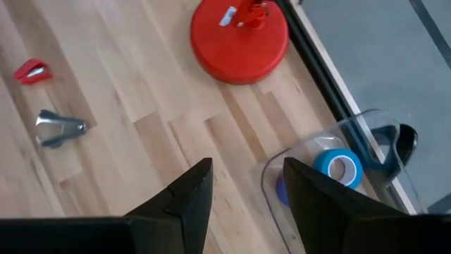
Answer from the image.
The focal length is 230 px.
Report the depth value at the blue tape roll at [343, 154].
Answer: 319 millimetres
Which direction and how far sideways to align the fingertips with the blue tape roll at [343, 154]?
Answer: right 149 millimetres
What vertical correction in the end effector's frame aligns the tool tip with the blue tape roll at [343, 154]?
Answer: down 93 millimetres
